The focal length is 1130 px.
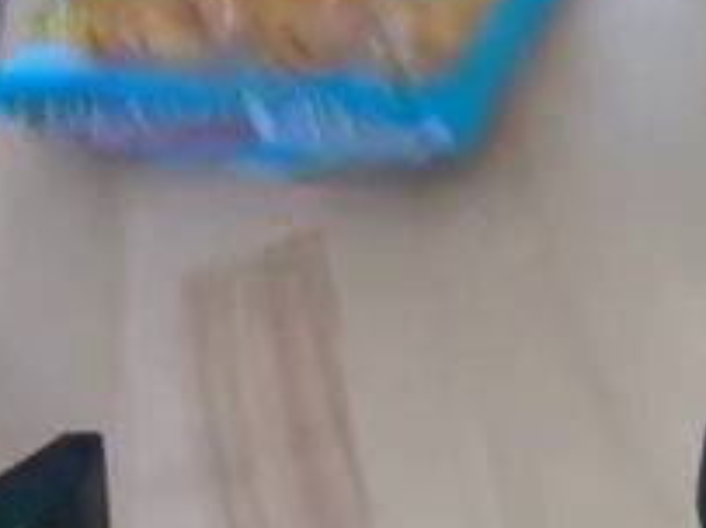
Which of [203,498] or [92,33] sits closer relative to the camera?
[203,498]

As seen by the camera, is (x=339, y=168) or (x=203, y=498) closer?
(x=203, y=498)

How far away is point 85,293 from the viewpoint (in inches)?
10.05

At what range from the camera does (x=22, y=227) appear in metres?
0.28

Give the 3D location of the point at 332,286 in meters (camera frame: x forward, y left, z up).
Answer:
(0.232, 0.005, -0.005)

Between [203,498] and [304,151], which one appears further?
[304,151]

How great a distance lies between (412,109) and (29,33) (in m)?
0.16

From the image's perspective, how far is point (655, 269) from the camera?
208 mm

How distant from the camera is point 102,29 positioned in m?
0.27

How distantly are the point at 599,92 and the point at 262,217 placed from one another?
7.7 centimetres

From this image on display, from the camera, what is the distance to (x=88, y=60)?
10.55 inches

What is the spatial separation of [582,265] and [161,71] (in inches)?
4.11

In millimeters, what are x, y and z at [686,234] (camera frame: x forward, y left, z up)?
(211, -61, 5)

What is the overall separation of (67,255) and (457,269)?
9.8 centimetres

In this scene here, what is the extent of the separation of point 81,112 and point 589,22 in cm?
11.8

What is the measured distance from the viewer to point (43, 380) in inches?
9.55

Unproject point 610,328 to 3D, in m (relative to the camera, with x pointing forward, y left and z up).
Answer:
(0.204, -0.045, -0.012)

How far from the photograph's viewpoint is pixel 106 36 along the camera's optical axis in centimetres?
26.9

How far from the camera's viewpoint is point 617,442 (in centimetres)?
18.8

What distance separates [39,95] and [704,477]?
20.8cm

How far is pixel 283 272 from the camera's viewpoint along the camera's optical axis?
0.24 meters
